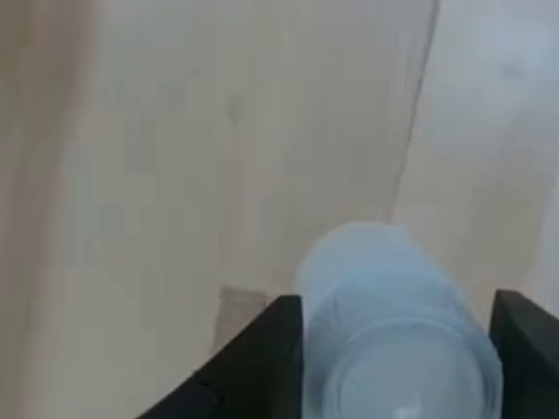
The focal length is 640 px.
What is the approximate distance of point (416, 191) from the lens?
18.0 cm

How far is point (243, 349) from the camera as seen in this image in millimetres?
83

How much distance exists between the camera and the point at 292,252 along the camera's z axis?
18.6 centimetres

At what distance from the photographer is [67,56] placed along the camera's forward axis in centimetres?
18.0

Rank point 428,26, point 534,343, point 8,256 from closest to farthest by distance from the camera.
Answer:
point 534,343 → point 428,26 → point 8,256

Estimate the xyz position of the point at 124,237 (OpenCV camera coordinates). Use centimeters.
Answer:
(-4.4, 0.8, 18.9)

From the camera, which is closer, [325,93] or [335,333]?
[335,333]

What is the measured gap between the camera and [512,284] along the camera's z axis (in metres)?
0.183

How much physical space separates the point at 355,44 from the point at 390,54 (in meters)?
0.010

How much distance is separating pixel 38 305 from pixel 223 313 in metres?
0.055

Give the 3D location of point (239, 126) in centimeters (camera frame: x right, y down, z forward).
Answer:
(-1.1, -2.3, 18.1)

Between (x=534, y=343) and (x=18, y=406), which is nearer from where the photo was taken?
(x=534, y=343)

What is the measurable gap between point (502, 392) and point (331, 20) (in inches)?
4.59

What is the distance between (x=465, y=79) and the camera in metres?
0.173

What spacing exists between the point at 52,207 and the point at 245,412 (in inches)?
5.43

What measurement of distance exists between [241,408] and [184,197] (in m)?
0.122

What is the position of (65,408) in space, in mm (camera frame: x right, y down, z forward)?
(-66, 62, 201)

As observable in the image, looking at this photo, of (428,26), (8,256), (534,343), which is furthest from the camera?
(8,256)

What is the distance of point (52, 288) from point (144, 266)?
29 mm

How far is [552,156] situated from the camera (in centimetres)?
17.5

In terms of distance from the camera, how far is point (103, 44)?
0.179 meters

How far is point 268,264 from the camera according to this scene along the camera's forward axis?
0.187m

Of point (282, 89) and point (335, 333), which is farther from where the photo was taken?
point (282, 89)
